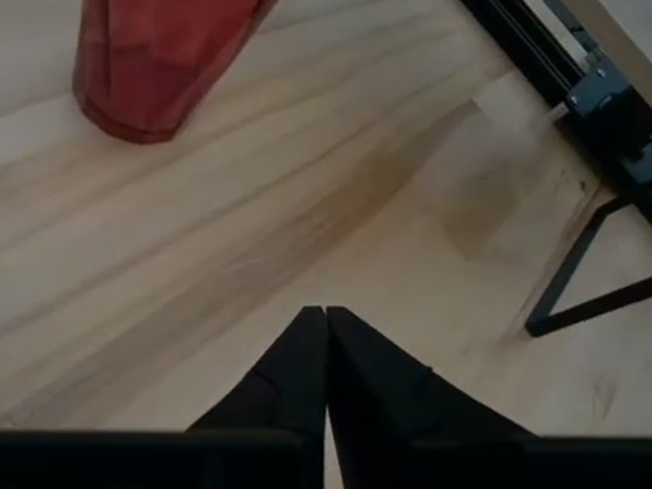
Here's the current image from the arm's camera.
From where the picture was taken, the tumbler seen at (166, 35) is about 20.4 cm away.
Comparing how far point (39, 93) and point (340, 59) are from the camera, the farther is point (340, 59).
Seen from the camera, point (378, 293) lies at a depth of 30.6 cm.
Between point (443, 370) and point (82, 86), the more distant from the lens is point (443, 370).
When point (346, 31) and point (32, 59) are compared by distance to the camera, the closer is point (32, 59).
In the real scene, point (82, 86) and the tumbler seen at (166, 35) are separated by 6.8 cm, point to point.
